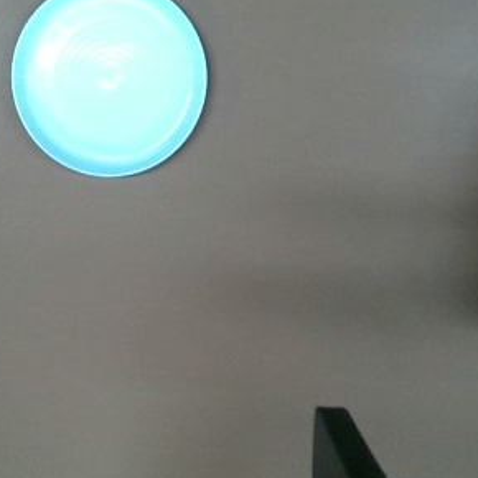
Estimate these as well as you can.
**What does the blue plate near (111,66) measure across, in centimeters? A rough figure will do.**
around 18 centimeters

